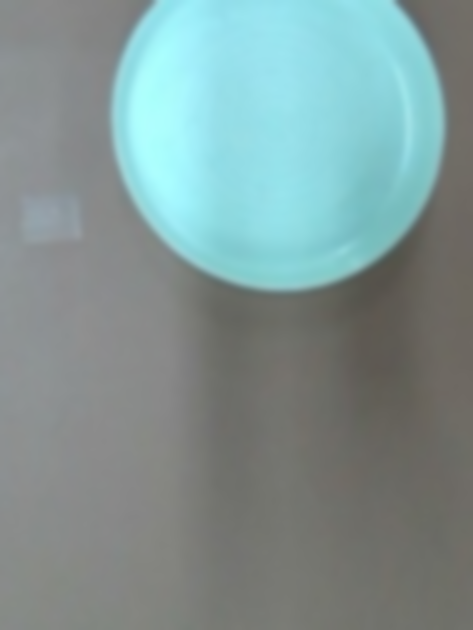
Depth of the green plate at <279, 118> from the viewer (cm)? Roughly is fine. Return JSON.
{"estimate_cm": 49}
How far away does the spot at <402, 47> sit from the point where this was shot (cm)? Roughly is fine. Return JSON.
{"estimate_cm": 49}
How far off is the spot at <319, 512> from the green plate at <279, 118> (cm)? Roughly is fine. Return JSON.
{"estimate_cm": 22}
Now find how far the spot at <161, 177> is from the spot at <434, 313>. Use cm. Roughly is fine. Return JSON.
{"estimate_cm": 17}
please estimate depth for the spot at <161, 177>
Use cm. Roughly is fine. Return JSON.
{"estimate_cm": 48}
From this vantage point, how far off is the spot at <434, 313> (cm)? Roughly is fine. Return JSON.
{"estimate_cm": 52}
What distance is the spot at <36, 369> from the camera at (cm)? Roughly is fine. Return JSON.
{"estimate_cm": 48}
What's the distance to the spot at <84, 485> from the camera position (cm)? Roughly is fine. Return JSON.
{"estimate_cm": 49}
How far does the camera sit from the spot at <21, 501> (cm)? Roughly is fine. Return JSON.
{"estimate_cm": 48}
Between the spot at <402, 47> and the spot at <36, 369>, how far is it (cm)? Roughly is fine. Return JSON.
{"estimate_cm": 27}
